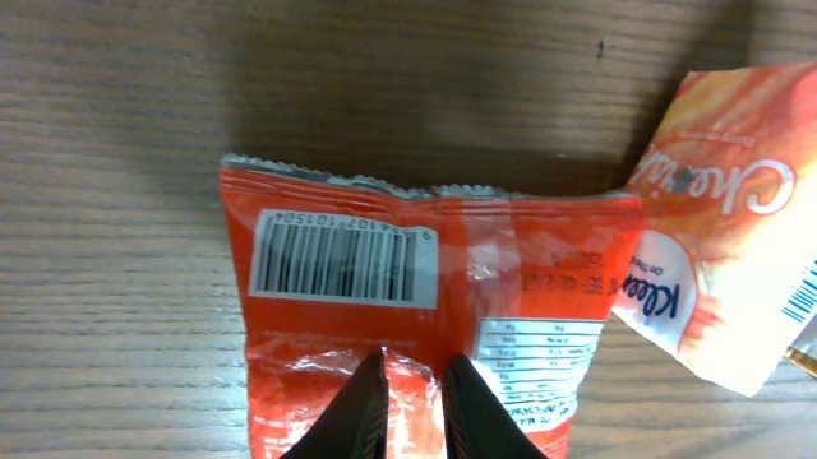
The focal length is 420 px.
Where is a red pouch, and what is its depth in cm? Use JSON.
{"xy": [382, 293], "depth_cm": 9.3}
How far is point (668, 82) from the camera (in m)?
0.124
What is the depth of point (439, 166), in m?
0.120
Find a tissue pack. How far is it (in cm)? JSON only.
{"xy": [728, 242], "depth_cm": 9.4}
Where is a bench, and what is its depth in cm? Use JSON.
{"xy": [115, 103], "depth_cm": 10.1}
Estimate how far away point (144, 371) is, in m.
0.122
